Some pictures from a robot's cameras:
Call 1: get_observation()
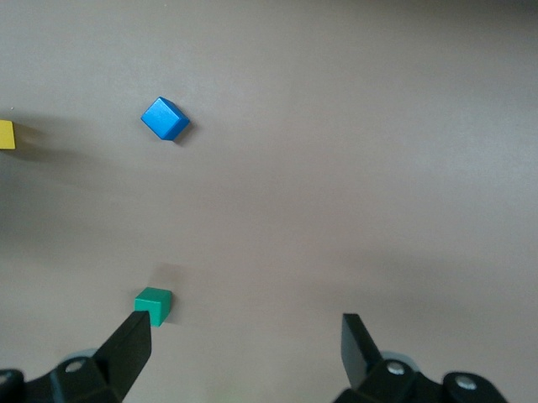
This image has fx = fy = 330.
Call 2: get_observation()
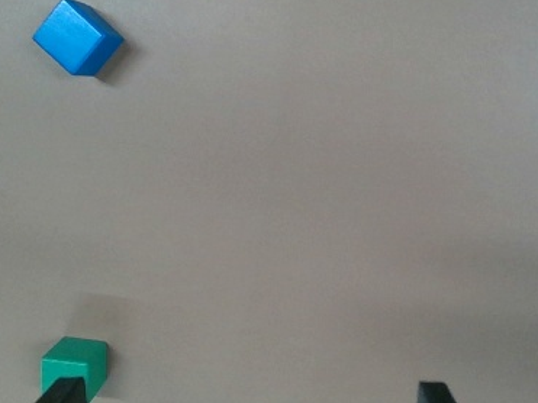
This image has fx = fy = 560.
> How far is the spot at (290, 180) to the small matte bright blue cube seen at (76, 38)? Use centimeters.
23.7 cm
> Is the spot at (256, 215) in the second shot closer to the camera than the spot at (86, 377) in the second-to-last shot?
Nope
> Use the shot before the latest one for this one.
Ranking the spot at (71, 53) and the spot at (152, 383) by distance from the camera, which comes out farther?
The spot at (152, 383)
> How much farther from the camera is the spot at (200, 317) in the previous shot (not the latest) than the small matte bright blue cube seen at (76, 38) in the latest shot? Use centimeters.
12.1 cm
